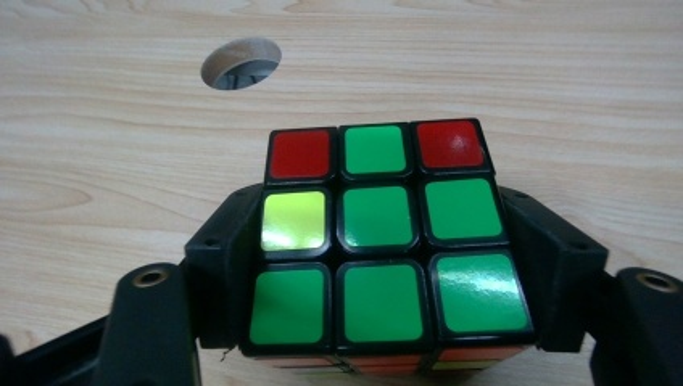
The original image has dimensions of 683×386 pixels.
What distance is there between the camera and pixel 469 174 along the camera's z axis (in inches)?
3.43

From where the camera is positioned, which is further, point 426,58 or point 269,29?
point 269,29

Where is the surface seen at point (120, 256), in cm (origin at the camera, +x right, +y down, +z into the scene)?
(-9.4, 2.7, 14.8)

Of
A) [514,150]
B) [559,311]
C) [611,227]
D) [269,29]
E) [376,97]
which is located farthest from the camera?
[269,29]

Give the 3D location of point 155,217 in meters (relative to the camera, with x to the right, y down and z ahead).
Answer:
(-0.083, 0.011, 0.156)

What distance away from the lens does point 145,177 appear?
17.1 centimetres

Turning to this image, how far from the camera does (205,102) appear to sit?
0.197 meters

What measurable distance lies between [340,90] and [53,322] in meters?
0.162

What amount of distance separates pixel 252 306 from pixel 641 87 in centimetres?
19.7

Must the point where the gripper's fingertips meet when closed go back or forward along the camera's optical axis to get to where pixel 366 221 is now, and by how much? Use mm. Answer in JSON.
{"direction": "back", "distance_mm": 30}

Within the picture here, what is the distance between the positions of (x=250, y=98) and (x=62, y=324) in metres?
0.132

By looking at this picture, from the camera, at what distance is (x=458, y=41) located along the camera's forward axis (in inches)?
7.79

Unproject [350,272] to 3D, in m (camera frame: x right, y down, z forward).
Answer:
(0.002, 0.017, 0.076)

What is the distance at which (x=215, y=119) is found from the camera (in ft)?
0.614

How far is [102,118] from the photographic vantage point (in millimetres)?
200

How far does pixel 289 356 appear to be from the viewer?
69 mm

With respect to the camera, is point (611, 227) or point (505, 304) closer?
point (505, 304)

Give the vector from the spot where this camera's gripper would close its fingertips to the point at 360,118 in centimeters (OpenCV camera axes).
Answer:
(0.1, -4.4, 6.2)

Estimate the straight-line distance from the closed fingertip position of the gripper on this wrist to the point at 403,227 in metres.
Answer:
0.032

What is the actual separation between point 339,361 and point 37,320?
0.135 meters

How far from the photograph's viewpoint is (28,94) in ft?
0.730

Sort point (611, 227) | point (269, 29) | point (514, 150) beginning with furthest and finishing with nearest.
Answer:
point (269, 29) → point (514, 150) → point (611, 227)

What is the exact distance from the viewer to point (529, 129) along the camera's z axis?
0.516 ft

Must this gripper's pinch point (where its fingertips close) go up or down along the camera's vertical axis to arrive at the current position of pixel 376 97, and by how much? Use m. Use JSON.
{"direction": "up", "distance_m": 0.056}

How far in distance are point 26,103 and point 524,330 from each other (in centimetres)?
28.8

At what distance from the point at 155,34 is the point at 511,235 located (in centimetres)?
26.4

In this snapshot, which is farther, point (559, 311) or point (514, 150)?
point (514, 150)
